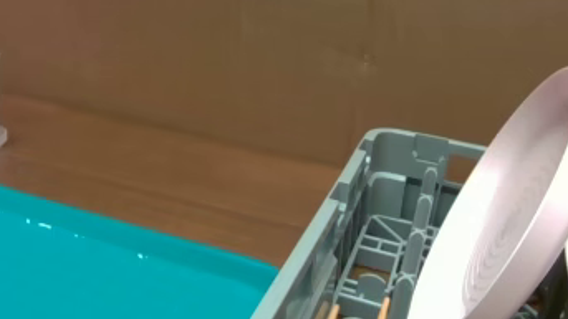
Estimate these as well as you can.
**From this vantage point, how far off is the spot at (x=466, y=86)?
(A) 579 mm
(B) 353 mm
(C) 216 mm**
A

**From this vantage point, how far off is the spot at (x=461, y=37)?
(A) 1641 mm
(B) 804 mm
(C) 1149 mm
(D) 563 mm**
D

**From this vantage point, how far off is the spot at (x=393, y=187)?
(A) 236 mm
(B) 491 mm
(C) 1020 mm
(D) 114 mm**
B

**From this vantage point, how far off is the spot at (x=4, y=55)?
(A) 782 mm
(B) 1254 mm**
A

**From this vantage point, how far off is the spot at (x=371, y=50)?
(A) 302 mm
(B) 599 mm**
B

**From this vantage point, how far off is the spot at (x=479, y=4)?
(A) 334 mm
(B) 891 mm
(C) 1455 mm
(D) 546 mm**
D

